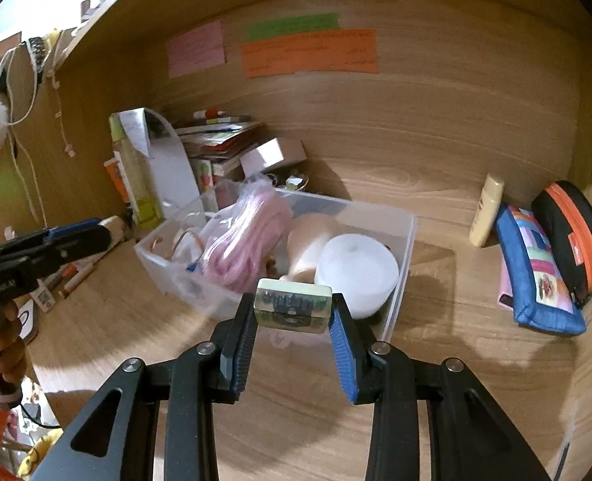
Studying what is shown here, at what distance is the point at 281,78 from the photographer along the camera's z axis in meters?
0.316

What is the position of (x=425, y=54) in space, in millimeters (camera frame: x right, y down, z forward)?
(163, -230, 214)

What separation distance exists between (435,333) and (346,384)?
0.184 metres

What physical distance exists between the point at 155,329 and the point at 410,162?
389mm

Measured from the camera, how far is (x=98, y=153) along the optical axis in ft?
1.136

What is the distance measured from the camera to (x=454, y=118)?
9.80 inches

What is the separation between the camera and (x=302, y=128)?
13.97 inches

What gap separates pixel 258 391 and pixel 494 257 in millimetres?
334

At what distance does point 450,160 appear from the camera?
11.22 inches

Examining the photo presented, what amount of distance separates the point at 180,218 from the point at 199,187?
9.8 cm

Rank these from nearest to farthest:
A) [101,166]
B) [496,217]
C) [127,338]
1. [127,338]
2. [496,217]
3. [101,166]

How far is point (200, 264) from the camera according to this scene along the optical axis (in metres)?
0.200

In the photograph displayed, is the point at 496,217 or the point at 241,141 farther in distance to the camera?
the point at 241,141

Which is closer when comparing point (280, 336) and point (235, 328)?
point (235, 328)

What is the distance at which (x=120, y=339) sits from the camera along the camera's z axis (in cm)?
22.2

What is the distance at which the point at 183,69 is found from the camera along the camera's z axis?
0.353m

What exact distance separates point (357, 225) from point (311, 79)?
0.710ft

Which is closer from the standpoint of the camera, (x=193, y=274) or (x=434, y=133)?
(x=193, y=274)

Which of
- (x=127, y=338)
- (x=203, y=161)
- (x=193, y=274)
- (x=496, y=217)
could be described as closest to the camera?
(x=193, y=274)

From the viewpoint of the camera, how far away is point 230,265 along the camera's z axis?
0.208 metres

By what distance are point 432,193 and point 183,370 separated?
0.369 meters

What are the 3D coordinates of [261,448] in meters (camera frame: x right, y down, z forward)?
(-0.025, 0.159, 0.142)

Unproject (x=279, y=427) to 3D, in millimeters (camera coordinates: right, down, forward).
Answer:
(-12, 147, 156)
